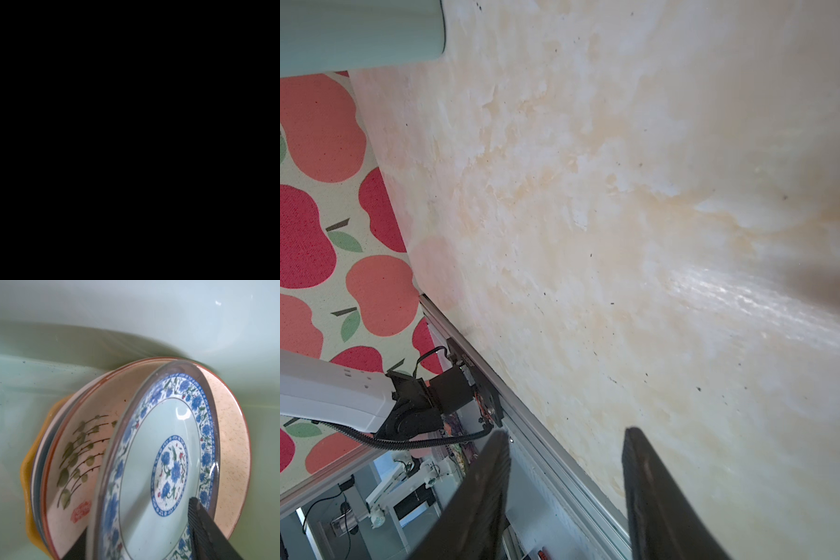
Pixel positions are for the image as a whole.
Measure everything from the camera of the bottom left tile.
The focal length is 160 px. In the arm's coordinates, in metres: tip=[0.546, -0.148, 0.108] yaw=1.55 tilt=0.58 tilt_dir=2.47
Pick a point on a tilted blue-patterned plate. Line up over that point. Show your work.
Tilted blue-patterned plate: pixel (162, 471)
Spot straight below the gripper: (145, 497)
Error right in the picture ~ 0.017 m
Error up in the picture ~ 0.011 m
Picture right, in the arm's axes = (cos(yaw), sin(yaw)) = (cos(1.55), sin(1.55)) = (0.021, 1.000)
Picture up, in the arm's axes = (-sin(yaw), cos(yaw)) = (-1.000, 0.021)
Move = error right * picture right + error up * picture up = 0.017 * (0.021, 1.000) + 0.011 * (-1.000, 0.021) = (-0.011, 0.017) m
Target = tip + move = (0.546, -0.148) + (-0.011, 0.017) = (0.535, -0.131) m
Distance to move = sqrt((-0.011)**2 + 0.017**2) = 0.02025 m
Lined up to begin with (within 0.02 m)? 0.02025 >= 0.02, so no
